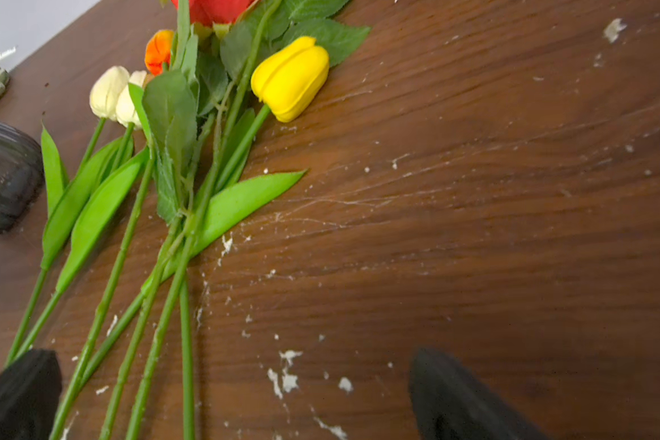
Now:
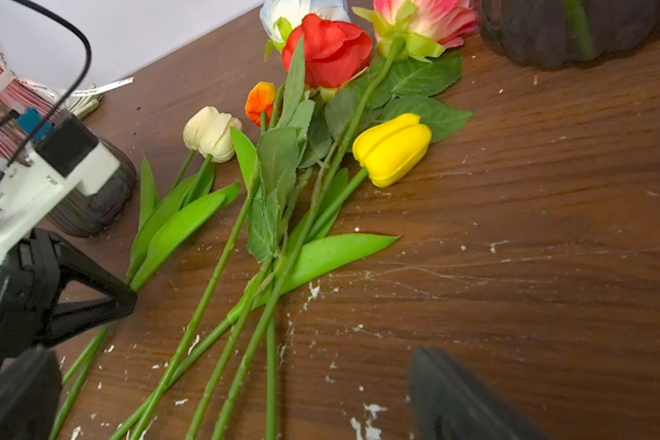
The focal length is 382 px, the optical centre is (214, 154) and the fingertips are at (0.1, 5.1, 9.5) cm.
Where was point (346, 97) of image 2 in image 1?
[243, 31]
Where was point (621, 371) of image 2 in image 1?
[518, 265]
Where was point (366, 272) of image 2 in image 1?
[276, 213]
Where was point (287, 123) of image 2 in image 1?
[178, 67]
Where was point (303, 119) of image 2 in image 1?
[191, 59]
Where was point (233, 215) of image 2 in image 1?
[142, 179]
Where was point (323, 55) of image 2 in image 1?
out of view
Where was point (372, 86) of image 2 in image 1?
[267, 15]
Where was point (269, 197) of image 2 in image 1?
[163, 151]
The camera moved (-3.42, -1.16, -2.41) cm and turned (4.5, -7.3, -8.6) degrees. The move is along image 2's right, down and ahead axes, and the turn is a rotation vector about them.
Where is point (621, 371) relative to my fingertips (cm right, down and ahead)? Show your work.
Same point in image 1: (518, 265)
Lens distortion: small
Without the rotation = (518, 265) rotated by (-4.5, 7.3, 8.6) degrees = (593, 370)
Disparity in x = 593 - 621 = -28 px
Pixels from centre = 593 - 214 = 379 px
Depth = (focal length · move right - pixels from centre · move ahead) / disparity = (382 · (-3.42) - 379 · (-2.41)) / (-28) = (-1306.44 - (-913.39)) / (-28) = -393.05 / (-28) = 14.0 cm
Right of the camera ≈ 15.0 cm
Down from the camera ≈ 7.5 cm
From the fingertips = (right, down, depth) - fingertips = (15.0, 7.5, 14.0) - (0.1, 5.1, 9.5) = (14.9, 2.4, 4.5) cm
Between the fingers? no
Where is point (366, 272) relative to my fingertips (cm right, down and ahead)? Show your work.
Same point in image 1: (276, 213)
Lens distortion: small
Without the rotation = (276, 213) rotated by (-4.5, 7.3, 8.6) degrees = (316, 259)
Disparity in x = 316 - 366 = -50 px
Pixels from centre = 316 - 214 = 102 px
Depth = (focal length · move right - pixels from centre · move ahead) / disparity = (382 · (-3.42) - 102 · (-2.41)) / (-50) = (-1306.44 - (-245.82)) / (-50) = -1060.62 / (-50) = 21.2 cm
Right of the camera ≈ 8.4 cm
Down from the camera ≈ 6.1 cm
From the fingertips = (right, down, depth) - fingertips = (8.4, 6.1, 21.2) - (0.1, 5.1, 9.5) = (8.3, 1.0, 11.7) cm
Between the fingers? no
